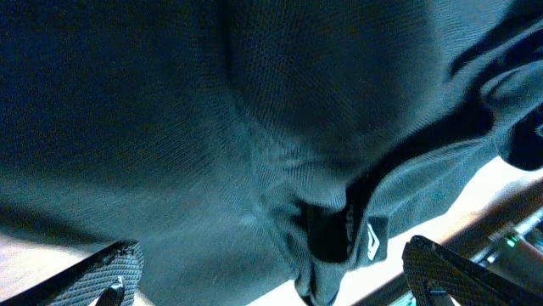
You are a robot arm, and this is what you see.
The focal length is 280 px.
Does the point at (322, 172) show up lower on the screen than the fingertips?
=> No.
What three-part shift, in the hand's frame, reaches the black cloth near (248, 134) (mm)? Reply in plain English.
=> 9 mm left, 33 mm up and 26 mm forward, relative to the hand.
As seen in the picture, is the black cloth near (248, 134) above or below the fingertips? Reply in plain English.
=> In the picture, the black cloth near (248, 134) is above the fingertips.
